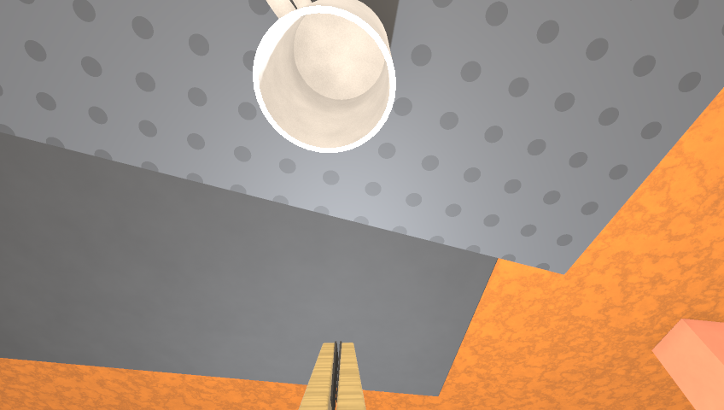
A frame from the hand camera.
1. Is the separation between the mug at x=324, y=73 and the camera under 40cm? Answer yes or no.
Yes
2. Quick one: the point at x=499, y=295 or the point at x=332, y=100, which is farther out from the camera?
The point at x=499, y=295
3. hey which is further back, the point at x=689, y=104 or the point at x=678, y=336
The point at x=678, y=336
